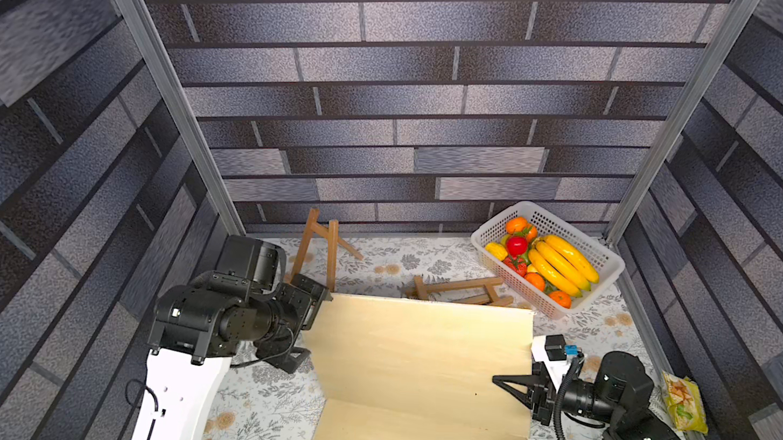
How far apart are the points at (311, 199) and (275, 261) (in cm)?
71.3
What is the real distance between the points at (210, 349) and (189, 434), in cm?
8.7
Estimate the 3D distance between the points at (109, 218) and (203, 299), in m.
0.492
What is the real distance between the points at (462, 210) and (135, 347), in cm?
90.4
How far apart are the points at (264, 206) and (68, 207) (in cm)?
57.9
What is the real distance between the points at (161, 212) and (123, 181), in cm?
13.0
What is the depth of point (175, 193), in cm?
94.1
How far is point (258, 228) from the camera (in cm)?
126.8
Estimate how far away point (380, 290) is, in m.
1.107
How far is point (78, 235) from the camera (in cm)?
65.5
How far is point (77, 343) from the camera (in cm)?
65.7
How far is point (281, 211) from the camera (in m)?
1.213
